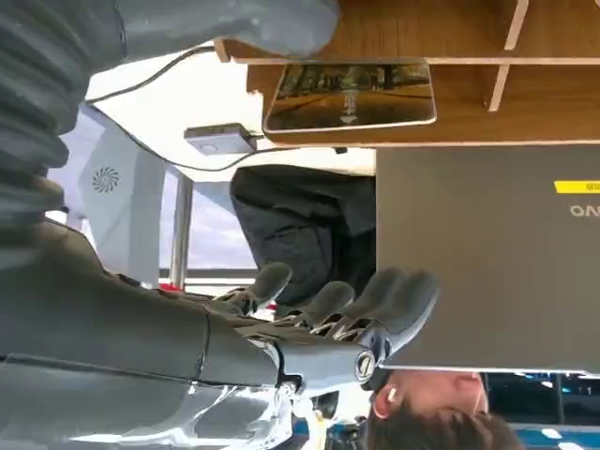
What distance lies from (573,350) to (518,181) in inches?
5.37

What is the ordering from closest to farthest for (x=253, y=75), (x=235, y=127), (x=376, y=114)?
(x=376, y=114)
(x=253, y=75)
(x=235, y=127)

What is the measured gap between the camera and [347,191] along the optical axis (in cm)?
58.5

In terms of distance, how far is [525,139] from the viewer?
0.159 metres

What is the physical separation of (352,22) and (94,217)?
140.9 centimetres

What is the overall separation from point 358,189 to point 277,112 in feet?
1.506

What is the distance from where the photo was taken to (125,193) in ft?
4.585

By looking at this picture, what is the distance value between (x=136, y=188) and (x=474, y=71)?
1.391m

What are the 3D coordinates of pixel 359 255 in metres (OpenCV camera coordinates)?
(0.088, 0.045, 0.589)

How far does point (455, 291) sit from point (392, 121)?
7.47 inches

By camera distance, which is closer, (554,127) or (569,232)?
(554,127)

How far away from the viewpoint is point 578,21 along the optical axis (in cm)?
14.2

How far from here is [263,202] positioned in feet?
1.848

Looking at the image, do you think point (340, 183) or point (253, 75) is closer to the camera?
point (253, 75)

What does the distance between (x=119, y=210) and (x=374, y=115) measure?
4.568ft

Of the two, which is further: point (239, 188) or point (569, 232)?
point (239, 188)

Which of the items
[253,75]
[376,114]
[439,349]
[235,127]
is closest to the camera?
[376,114]

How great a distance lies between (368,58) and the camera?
148mm

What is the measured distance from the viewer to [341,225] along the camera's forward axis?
58.9cm

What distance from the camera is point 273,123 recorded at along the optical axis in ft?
0.451

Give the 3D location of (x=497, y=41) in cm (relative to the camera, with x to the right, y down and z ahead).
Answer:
(7.2, -6.7, 14.2)

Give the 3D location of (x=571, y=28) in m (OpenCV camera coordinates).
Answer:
(0.101, -0.073, 0.141)

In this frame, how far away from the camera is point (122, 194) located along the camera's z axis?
1.397 metres
